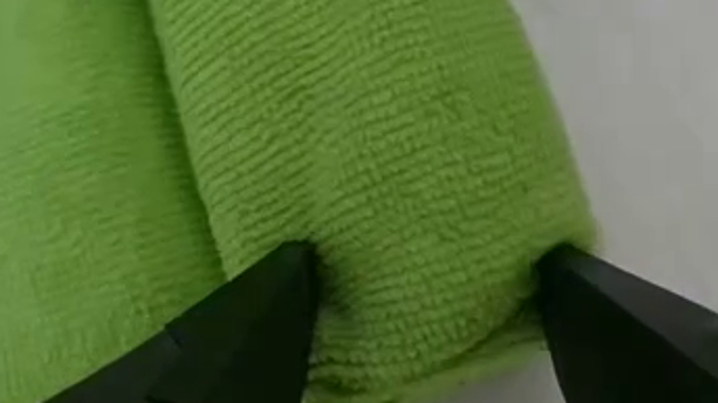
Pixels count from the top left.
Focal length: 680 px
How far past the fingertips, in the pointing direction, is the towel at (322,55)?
1.0 centimetres

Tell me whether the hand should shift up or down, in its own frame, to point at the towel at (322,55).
up

